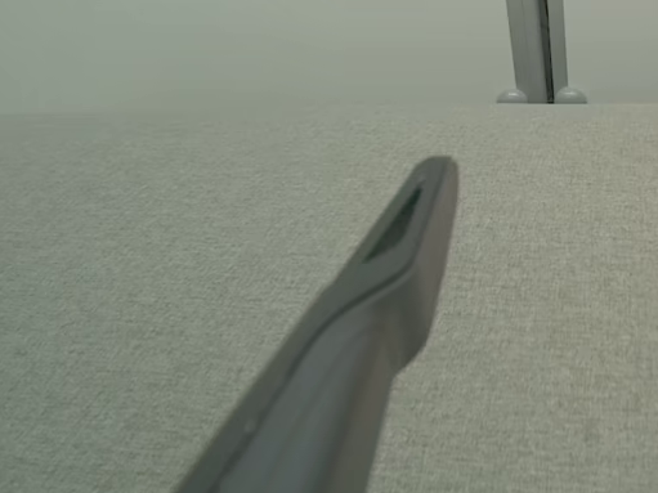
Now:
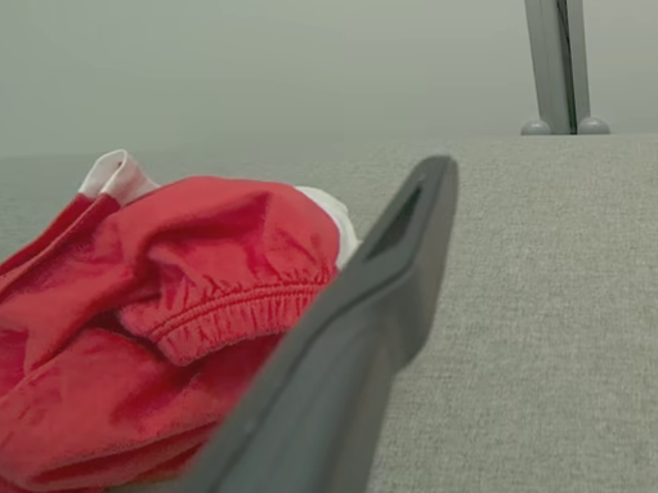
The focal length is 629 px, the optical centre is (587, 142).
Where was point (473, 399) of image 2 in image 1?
[421, 372]
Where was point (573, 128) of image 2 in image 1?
[549, 96]
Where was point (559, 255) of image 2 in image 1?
[521, 225]
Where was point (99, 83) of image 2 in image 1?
[61, 41]
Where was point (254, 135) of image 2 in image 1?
[222, 99]
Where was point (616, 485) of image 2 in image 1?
[564, 463]
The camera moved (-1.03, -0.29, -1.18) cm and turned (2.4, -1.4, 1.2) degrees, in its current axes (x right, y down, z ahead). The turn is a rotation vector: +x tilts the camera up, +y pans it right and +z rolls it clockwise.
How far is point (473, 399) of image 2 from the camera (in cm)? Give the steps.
Same point in image 1: (421, 372)
Lens distortion: small
Corrected for the turn = (421, 372) rotated by (-2.4, 1.4, -1.2) degrees = (440, 404)
Parallax in x = 440 - 473 = -33 px
Pixels from centre = 440 - 587 = -147 px
Depth = (focal length × move right - pixels from centre × move ahead) / parallax = (629 × (-1.03) - (-147) × (-1.18)) / (-33) = (-647.87 - 173.46) / (-33) = -821.33 / (-33) = 24.9 cm
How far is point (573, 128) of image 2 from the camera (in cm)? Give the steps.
Same point in image 1: (549, 96)
Lens distortion: small
Corrected for the turn = (549, 96) rotated by (-2.4, 1.4, -1.2) degrees = (564, 123)
Parallax in x = 564 - 573 = -9 px, too small to triangulate
Depth by eye ≈ 79.4 cm
